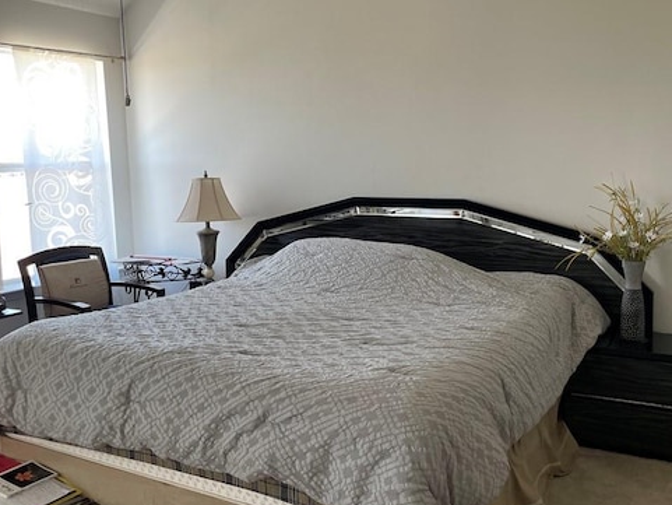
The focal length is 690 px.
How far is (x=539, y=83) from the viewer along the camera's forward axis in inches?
132

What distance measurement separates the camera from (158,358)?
2.28m

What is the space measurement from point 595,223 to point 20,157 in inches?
129

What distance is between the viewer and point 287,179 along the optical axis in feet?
13.8

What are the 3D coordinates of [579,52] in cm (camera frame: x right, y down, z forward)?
(117, -96, 325)

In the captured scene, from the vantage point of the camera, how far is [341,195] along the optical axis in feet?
13.2

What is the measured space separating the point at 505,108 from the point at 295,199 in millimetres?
1389

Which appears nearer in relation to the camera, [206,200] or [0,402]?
[0,402]

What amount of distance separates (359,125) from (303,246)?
78cm

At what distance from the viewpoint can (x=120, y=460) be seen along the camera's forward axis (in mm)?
2354

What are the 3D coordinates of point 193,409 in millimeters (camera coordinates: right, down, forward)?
(-425, 468, 2101)

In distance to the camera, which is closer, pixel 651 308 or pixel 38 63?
pixel 651 308

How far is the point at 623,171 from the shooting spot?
3.21 meters

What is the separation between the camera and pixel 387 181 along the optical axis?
386cm

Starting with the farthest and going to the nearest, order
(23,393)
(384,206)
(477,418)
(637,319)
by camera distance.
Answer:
1. (384,206)
2. (637,319)
3. (23,393)
4. (477,418)

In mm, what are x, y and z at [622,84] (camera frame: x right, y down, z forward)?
(1346, -788, 3162)

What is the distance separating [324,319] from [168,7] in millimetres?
2702

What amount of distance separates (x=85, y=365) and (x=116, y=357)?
0.38ft

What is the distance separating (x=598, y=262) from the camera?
3.25m

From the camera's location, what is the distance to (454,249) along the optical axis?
11.9ft

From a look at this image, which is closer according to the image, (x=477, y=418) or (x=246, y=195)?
(x=477, y=418)

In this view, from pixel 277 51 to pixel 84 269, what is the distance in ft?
5.59

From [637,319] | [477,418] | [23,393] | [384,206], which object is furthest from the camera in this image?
[384,206]
